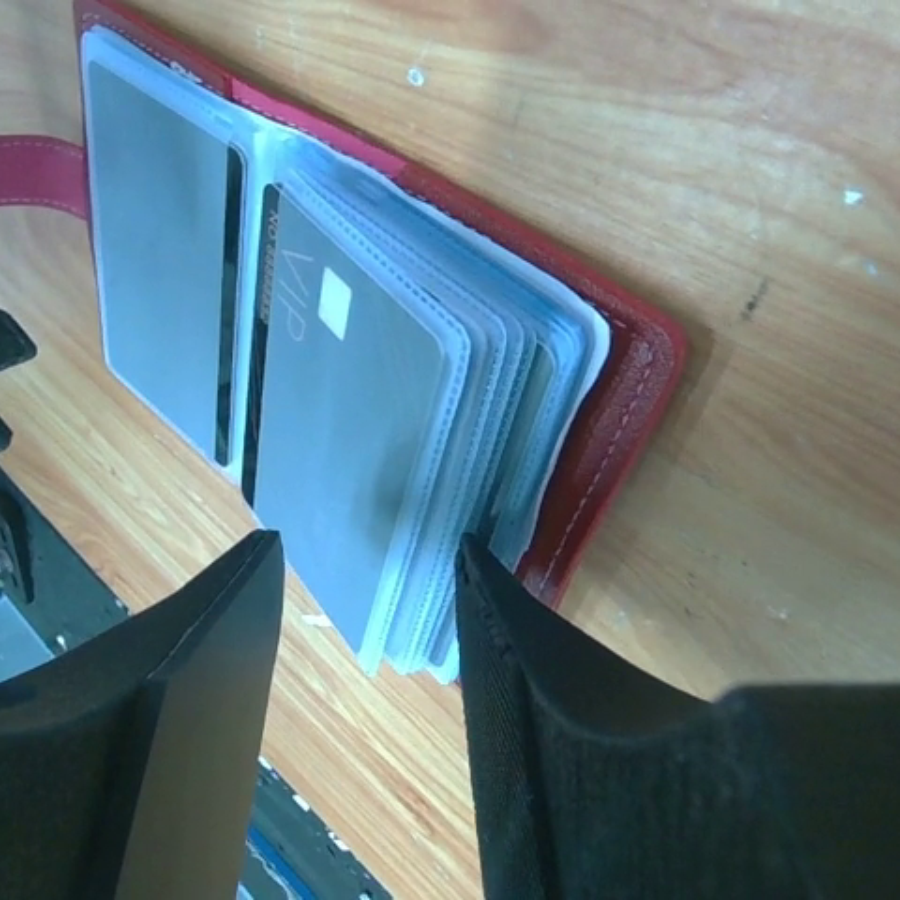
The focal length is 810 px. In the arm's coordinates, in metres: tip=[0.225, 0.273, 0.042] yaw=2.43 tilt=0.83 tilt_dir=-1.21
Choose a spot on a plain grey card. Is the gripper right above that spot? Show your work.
Plain grey card: pixel (165, 169)
Going straight down, the gripper lands at: (379, 540)
Gap right in the image ~ -0.070 m
Gap up in the image ~ 0.058 m
Image right, in the arm's axes = (cos(yaw), sin(yaw)) = (cos(2.43), sin(2.43)) = (-0.757, 0.653)
Image up, in the arm's axes = (-sin(yaw), cos(yaw)) = (-0.653, -0.757)
Move = gap right * image right + gap up * image up = -0.070 * (-0.757, 0.653) + 0.058 * (-0.653, -0.757) = (0.015, -0.090) m
Goal = tip + move = (0.225, 0.273) + (0.015, -0.090) = (0.240, 0.183) m
Length of the move = sqrt(0.015**2 + (-0.090)**2) = 0.091 m
Lined up (within 0.02 m)? 0.091 >= 0.02, so no
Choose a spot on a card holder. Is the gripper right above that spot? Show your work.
Card holder: pixel (17, 167)
Going straight down, the gripper lands at: (379, 540)
Gap right in the image ~ -0.134 m
Gap up in the image ~ 0.052 m
Image right, in the arm's axes = (cos(yaw), sin(yaw)) = (cos(2.43), sin(2.43)) = (-0.757, 0.653)
Image up, in the arm's axes = (-sin(yaw), cos(yaw)) = (-0.653, -0.757)
Move = gap right * image right + gap up * image up = -0.134 * (-0.757, 0.653) + 0.052 * (-0.653, -0.757) = (0.067, -0.127) m
Goal = tip + move = (0.225, 0.273) + (0.067, -0.127) = (0.292, 0.146) m
Length of the move = sqrt(0.067**2 + (-0.127)**2) = 0.144 m
Lined up (within 0.02 m)? 0.144 >= 0.02, so no
